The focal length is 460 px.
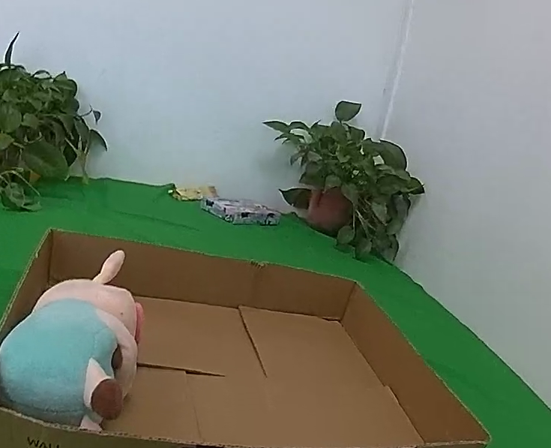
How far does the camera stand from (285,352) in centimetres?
58.6

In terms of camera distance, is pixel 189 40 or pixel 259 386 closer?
pixel 259 386

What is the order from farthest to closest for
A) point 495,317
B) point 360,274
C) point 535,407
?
point 360,274 > point 495,317 > point 535,407

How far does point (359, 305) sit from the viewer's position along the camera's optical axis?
2.302 ft

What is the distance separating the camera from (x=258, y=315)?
26.19 inches

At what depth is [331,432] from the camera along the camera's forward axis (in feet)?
1.469

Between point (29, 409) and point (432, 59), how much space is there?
1.400 m

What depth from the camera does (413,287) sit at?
117.8cm

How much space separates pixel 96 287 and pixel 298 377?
269 mm

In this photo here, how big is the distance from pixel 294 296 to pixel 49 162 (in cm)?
68.8

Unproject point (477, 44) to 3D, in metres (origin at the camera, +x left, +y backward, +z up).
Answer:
(-0.578, -1.139, 0.515)

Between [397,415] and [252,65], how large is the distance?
1139 millimetres

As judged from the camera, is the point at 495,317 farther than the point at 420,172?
No

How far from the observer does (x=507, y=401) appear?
2.313ft

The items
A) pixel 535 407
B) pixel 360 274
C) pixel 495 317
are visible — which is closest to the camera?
pixel 535 407

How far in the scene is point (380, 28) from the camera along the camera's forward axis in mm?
1460

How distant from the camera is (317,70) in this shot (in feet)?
4.753

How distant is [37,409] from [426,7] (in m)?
1.536

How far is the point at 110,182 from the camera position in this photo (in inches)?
51.00

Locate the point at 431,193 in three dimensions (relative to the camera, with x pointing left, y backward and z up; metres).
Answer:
(-0.440, -1.263, 0.103)

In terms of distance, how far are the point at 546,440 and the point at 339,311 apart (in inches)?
16.77

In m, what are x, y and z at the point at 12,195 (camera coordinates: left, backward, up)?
(0.575, -0.924, 0.088)

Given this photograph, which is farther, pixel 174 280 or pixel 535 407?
pixel 535 407
